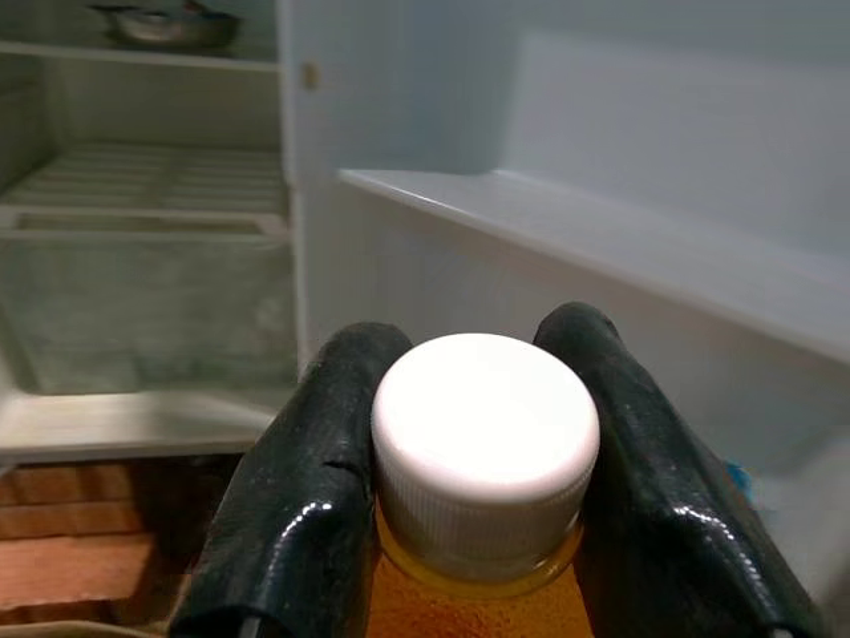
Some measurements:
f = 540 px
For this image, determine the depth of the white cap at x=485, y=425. around 63 mm
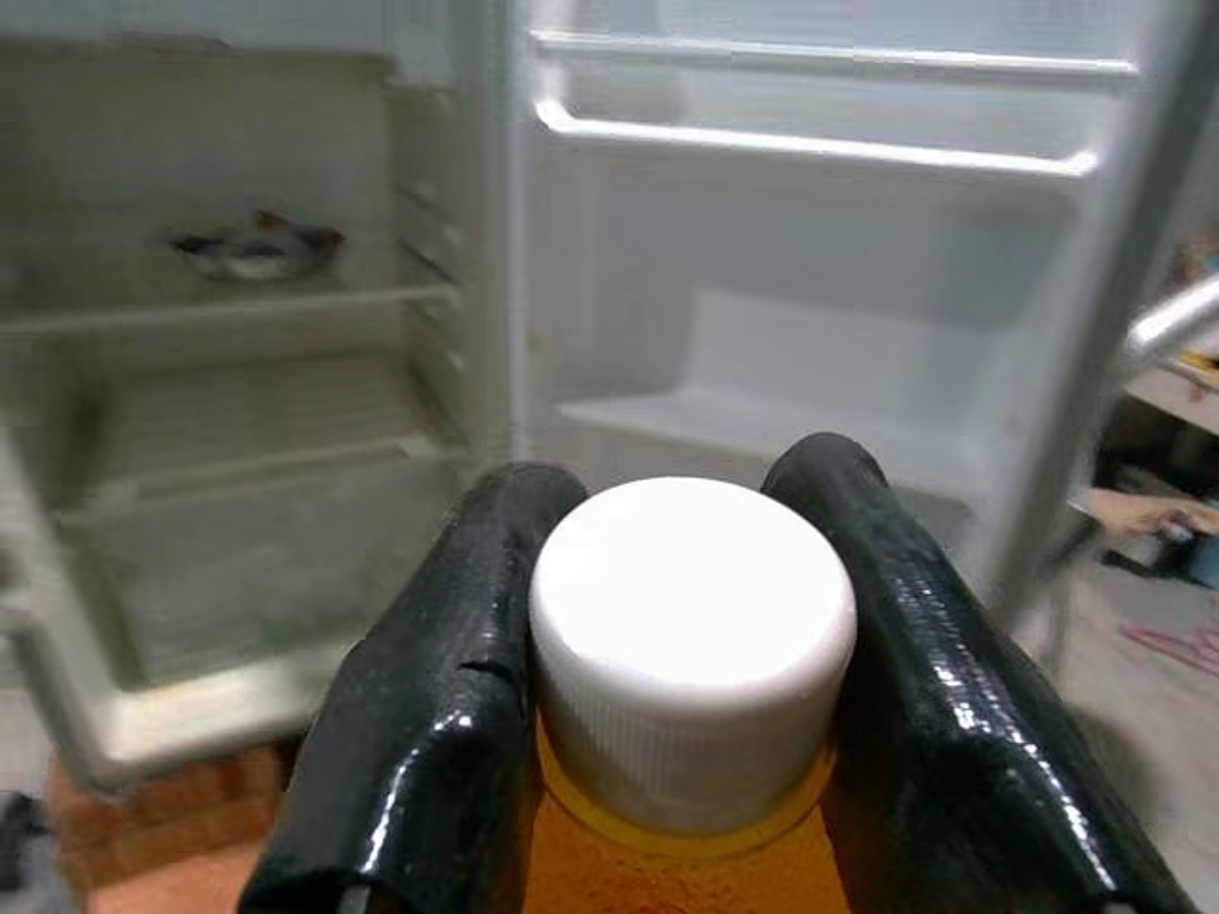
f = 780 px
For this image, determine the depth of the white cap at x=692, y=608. around 64 mm
